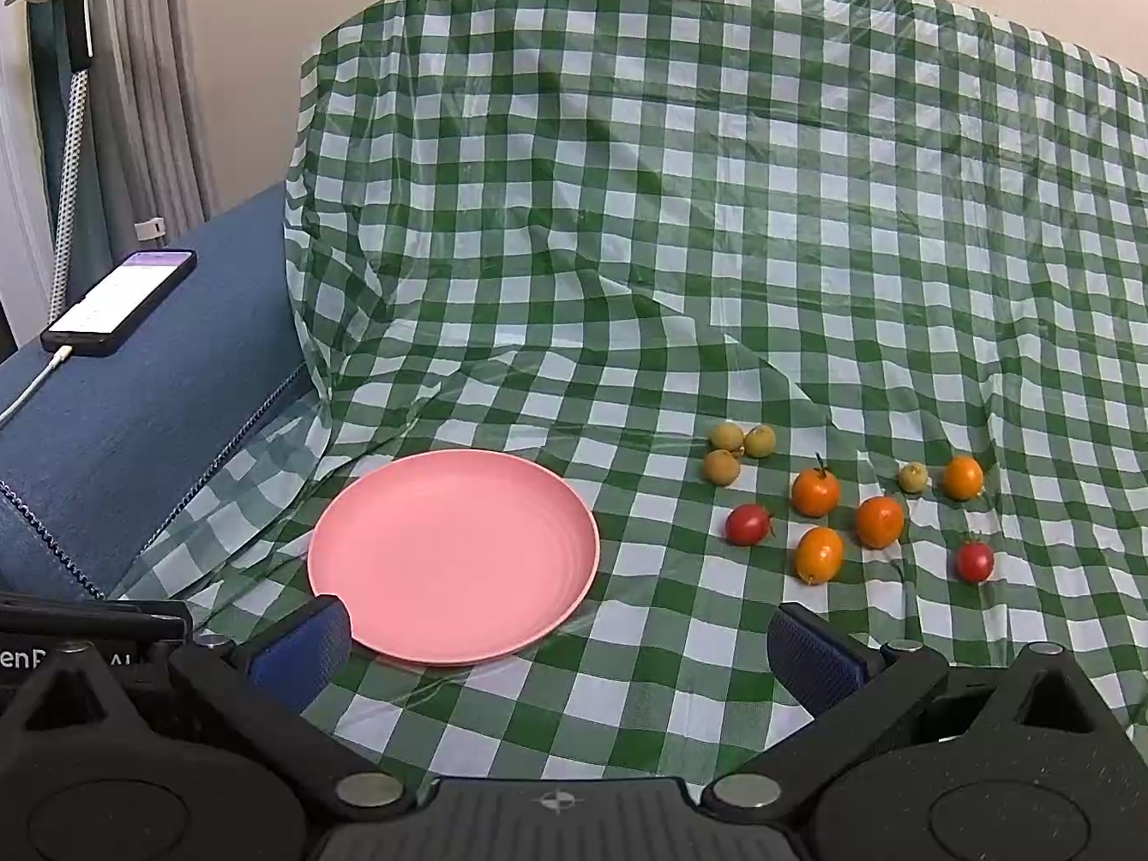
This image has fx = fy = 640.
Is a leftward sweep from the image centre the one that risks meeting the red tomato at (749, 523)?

No.

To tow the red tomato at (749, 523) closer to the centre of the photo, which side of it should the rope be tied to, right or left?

Left.

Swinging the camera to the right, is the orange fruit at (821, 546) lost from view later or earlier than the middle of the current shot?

Later.

